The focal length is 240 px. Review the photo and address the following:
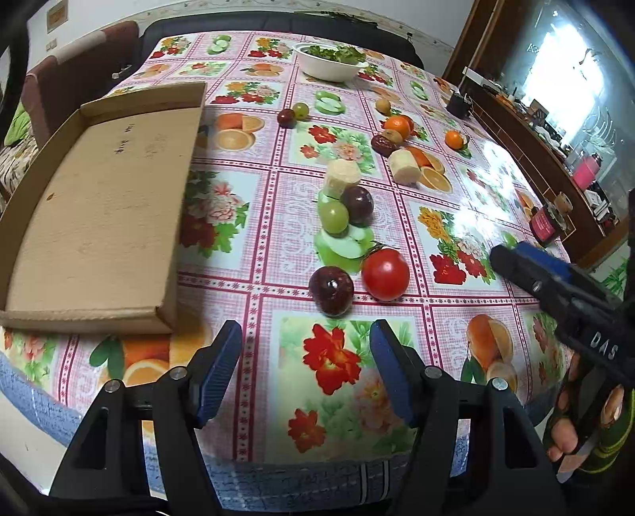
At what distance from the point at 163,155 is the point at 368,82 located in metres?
0.43

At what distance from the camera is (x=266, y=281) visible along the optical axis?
15.6 centimetres

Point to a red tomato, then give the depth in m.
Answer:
[384,274], 0.148 m

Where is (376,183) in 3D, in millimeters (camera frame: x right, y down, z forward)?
(72, -78, 233)

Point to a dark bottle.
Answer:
(545, 224)

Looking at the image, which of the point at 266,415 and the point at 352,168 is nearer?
the point at 266,415

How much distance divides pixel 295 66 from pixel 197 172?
1.110 ft

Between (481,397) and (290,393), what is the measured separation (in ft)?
0.32

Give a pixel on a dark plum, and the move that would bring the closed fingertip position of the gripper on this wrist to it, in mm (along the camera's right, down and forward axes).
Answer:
(331,290), offset (15, -18, 9)

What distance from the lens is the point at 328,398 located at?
0.404ft

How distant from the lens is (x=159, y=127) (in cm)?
20.1

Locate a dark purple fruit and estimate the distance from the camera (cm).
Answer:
[358,205], 18.4 cm

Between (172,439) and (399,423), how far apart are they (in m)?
0.13

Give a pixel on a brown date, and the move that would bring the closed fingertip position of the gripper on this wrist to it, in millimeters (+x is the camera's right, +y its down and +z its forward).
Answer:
(382, 145), offset (91, -169, 124)

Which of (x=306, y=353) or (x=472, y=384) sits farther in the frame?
(x=306, y=353)

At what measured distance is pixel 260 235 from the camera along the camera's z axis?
17.3 cm

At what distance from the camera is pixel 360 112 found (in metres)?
0.31

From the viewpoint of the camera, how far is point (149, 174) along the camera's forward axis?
0.543 feet

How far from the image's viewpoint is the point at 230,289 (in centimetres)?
14.8

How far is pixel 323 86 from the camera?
1.069ft

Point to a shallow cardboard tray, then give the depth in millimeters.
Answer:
(99,199), 142 millimeters

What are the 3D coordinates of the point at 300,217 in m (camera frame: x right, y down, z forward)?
(-0.004, -0.033, 0.188)
